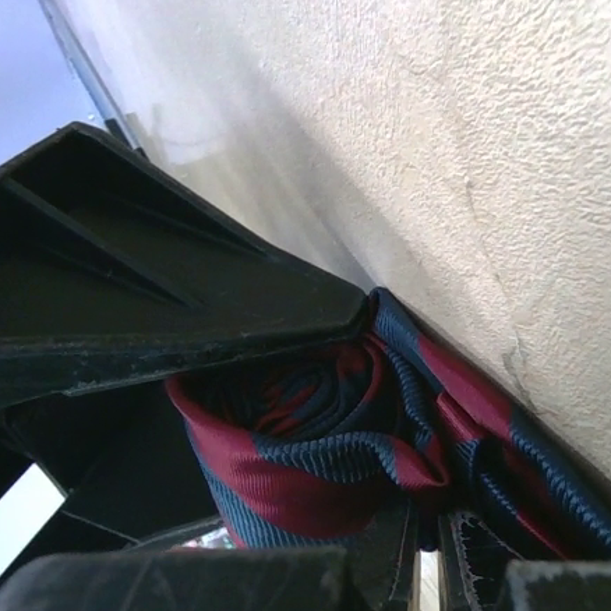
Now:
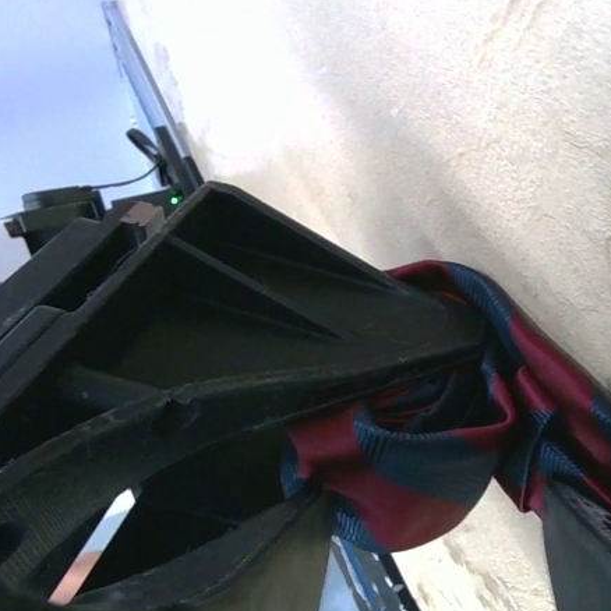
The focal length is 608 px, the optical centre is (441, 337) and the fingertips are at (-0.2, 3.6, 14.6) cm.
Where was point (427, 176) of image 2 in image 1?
[304, 136]
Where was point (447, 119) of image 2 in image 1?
[302, 64]
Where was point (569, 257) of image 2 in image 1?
[439, 213]
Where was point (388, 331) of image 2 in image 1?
[242, 301]
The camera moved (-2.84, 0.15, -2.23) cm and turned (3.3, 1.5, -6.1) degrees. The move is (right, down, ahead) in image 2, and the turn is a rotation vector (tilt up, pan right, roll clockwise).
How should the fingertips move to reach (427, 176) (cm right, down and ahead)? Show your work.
In image 1: (304, 136)
Lens distortion: small
Without the rotation = (304, 136) rotated by (-3.3, -1.5, 6.1) degrees = (310, 159)
Parallax in x = 310 - 427 = -117 px
Pixels from centre = 310 - 441 = -131 px
Depth = (focal length * move right - pixels from centre * move ahead) / parallax = (608 * (-2.84) - (-131) * (-2.23)) / (-117) = (-1726.72 - 292.13) / (-117) = -2018.85 / (-117) = 17.3 cm
Right of the camera = (x - centre x) * depth / focal length = (427 - 441) * 17.3 / 608 = -0.4 cm
Down from the camera = (y - centre y) * depth / focal length = (176 - 337) * 17.3 / 608 = -4.6 cm
From the fingertips = (right, down, depth) - fingertips = (-0.4, -4.6, 17.3) - (-0.2, 3.6, 14.6) = (-0.2, -8.2, 2.7) cm
If I closed now, would that point be between the fingertips? no
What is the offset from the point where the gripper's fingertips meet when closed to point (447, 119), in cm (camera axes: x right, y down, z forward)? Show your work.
In image 1: (302, 64)
Lens distortion: small
Without the rotation = (302, 64) rotated by (-3.3, -1.5, 6.1) degrees = (316, 90)
Parallax in x = 316 - 447 = -131 px
Pixels from centre = 316 - 441 = -125 px
Depth = (focal length * move right - pixels from centre * move ahead) / parallax = (608 * (-2.84) - (-125) * (-2.23)) / (-131) = (-1726.72 - 278.75) / (-131) = -2005.47 / (-131) = 15.3 cm
Right of the camera = (x - centre x) * depth / focal length = (447 - 441) * 15.3 / 608 = 0.2 cm
Down from the camera = (y - centre y) * depth / focal length = (119 - 337) * 15.3 / 608 = -5.5 cm
From the fingertips = (right, down, depth) - fingertips = (0.2, -5.5, 15.3) - (-0.2, 3.6, 14.6) = (0.4, -9.1, 0.7) cm
If I closed now, would that point be between the fingertips? no
